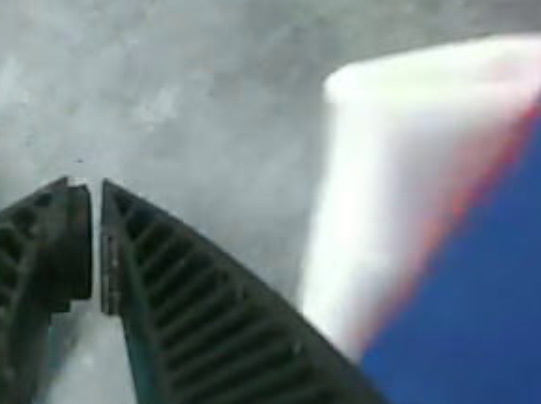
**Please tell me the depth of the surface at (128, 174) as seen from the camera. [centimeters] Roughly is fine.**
16

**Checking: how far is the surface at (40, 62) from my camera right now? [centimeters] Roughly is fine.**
15

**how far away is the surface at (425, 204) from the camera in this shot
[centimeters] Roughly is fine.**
15

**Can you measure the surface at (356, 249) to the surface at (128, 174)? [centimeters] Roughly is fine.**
4

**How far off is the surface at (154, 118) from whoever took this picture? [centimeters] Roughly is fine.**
15

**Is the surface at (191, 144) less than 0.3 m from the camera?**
yes

